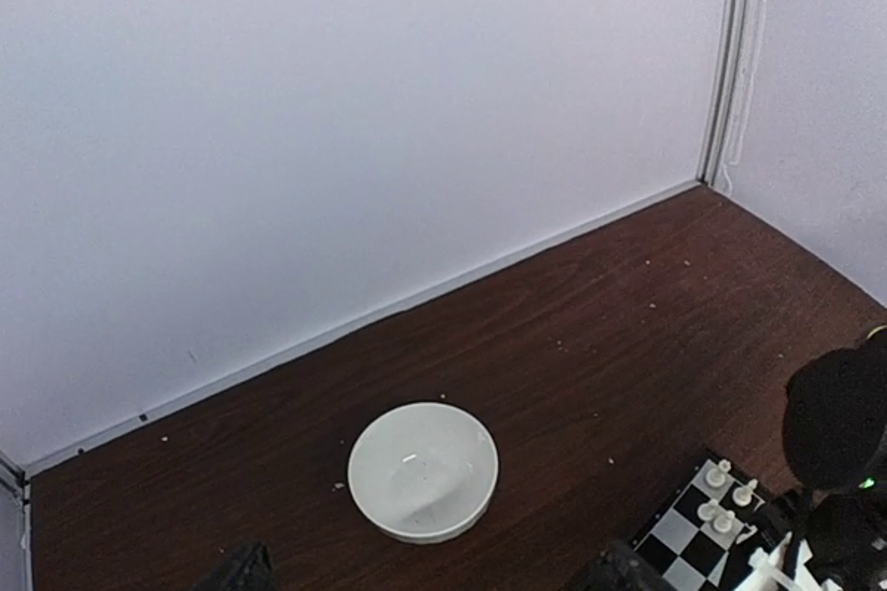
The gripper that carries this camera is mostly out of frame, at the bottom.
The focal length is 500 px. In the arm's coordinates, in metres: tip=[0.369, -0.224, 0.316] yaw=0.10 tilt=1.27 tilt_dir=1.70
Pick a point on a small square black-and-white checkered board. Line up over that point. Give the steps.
Small square black-and-white checkered board: pixel (682, 546)
Where the gripper would land: below the picture
Offset right in the picture: about 0.179 m
Offset up in the picture: about 0.097 m
Picture right, in the arm's axes = (cos(yaw), sin(yaw)) = (cos(0.10), sin(0.10)) = (0.995, 0.100)
Picture up, in the arm's axes = (-sin(yaw), cos(yaw)) = (-0.100, 0.995)
Move = offset right * picture right + offset up * picture up = 0.179 * (0.995, 0.100) + 0.097 * (-0.100, 0.995) = (0.168, 0.114) m
New position = tip + move = (0.369, -0.224) + (0.168, 0.114) = (0.537, -0.110) m
Length of the move = sqrt(0.168^2 + 0.114^2) = 0.203 m
Lined up before the move (within 0.02 m)? 0.203 >= 0.02, so no
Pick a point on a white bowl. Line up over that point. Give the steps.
White bowl: pixel (423, 464)
Where the gripper would land: below the picture
Offset right in the picture: about -0.035 m
Offset up in the picture: about 0.192 m
Picture right, in the arm's axes = (cos(yaw), sin(yaw)) = (cos(0.10), sin(0.10)) = (0.995, 0.100)
Picture up, in the arm's axes = (-sin(yaw), cos(yaw)) = (-0.100, 0.995)
Move = offset right * picture right + offset up * picture up = -0.035 * (0.995, 0.100) + 0.192 * (-0.100, 0.995) = (-0.054, 0.188) m
New position = tip + move = (0.369, -0.224) + (-0.054, 0.188) = (0.315, -0.036) m
Length of the move = sqrt((-0.054)^2 + 0.188^2) = 0.196 m
Lined up before the move (within 0.02 m)? 0.196 >= 0.02, so no
